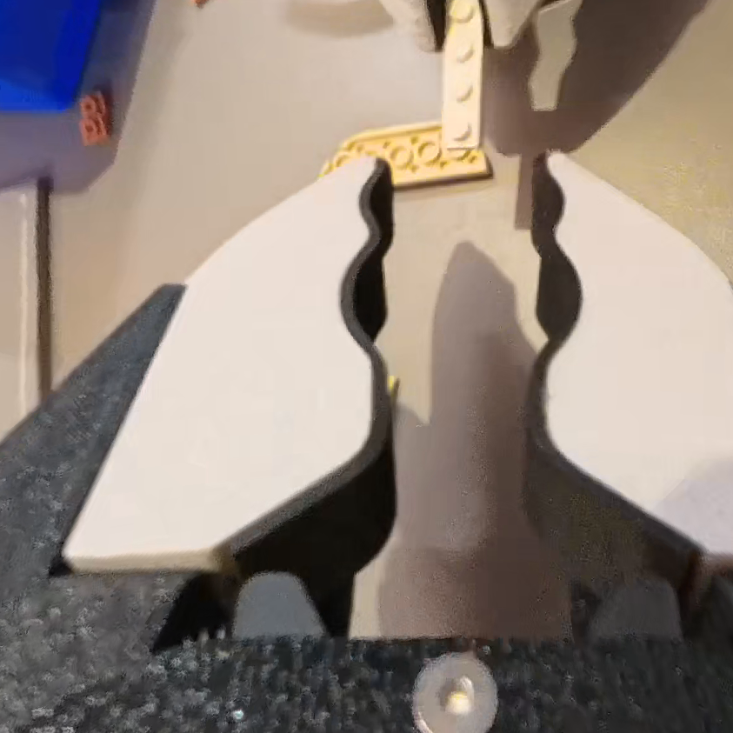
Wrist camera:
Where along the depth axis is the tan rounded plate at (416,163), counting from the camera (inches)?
~7.1 in.

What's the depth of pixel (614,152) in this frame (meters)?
~0.158 m.

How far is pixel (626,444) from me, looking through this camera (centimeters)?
~7.2 cm.

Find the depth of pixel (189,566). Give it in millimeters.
~69 mm.

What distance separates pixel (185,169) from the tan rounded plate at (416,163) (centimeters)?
~7.7 cm.

